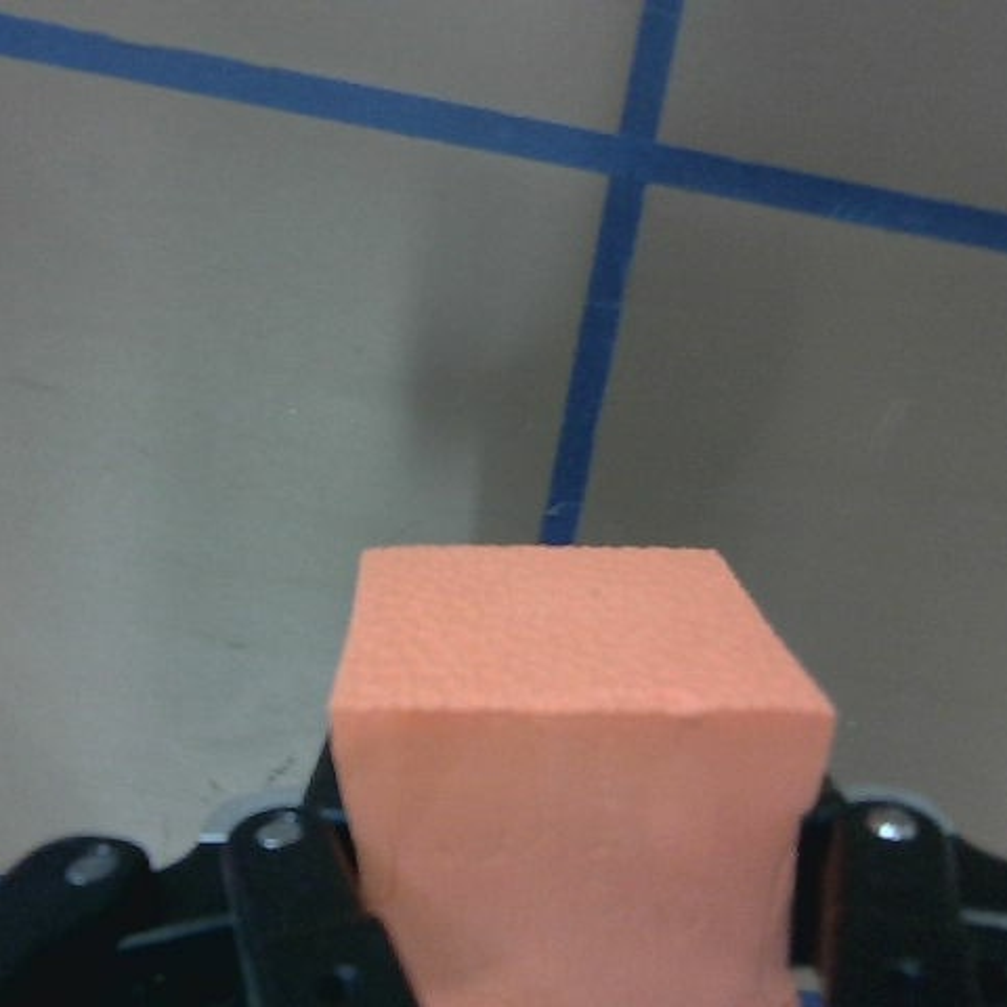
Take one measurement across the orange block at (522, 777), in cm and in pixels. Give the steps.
Real size ≈ 5.8 cm
Edges: (338, 777), (821, 777)
Size in the image = 821 - 338 = 483 px
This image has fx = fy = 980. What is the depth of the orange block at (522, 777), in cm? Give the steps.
Depth = focal length · real size / size in the image = 980 · 5.8 / 483 = 11.8 cm
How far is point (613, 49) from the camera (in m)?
0.245
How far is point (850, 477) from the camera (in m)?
0.270
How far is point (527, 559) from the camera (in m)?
0.159
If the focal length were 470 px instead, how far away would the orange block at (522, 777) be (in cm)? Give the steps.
Depth = focal length · real size / size in the image = 470 · 5.8 / 483 = 5.6 cm
